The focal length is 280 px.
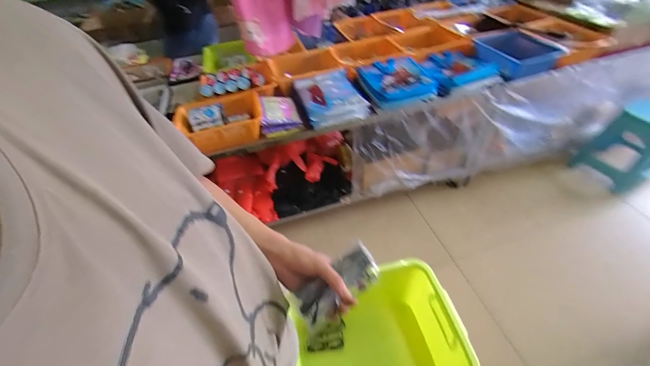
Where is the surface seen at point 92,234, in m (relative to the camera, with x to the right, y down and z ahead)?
(-0.162, 0.036, 0.198)

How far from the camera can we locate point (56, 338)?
0.171m

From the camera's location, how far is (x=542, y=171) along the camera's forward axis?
2038mm

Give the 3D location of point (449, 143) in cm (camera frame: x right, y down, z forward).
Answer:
(78.9, -25.1, 180.3)

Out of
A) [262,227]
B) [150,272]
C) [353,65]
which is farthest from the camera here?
[353,65]

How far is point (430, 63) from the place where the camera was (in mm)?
1667

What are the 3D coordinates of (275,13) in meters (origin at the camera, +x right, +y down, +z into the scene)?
(-0.232, -0.794, 1.333)

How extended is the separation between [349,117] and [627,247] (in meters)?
1.595

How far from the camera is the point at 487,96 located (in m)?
1.548

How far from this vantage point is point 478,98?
5.147 feet

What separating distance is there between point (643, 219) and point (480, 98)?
1178 mm

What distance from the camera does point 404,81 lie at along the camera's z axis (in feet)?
4.729

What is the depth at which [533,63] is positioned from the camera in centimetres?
152.4

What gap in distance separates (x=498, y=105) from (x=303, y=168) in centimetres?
117.7

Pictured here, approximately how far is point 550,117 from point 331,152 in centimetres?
159.6

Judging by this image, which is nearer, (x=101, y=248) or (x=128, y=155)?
(x=101, y=248)

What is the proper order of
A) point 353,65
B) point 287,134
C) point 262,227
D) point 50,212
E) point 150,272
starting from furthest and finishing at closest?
1. point 353,65
2. point 287,134
3. point 262,227
4. point 150,272
5. point 50,212

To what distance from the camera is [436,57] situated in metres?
1.699

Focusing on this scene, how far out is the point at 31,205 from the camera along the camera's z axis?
0.170 meters

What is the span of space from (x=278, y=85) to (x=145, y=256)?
1370mm

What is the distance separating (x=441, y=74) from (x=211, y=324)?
1682 millimetres

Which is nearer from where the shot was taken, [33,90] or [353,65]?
[33,90]

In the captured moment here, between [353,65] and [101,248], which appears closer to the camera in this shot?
[101,248]
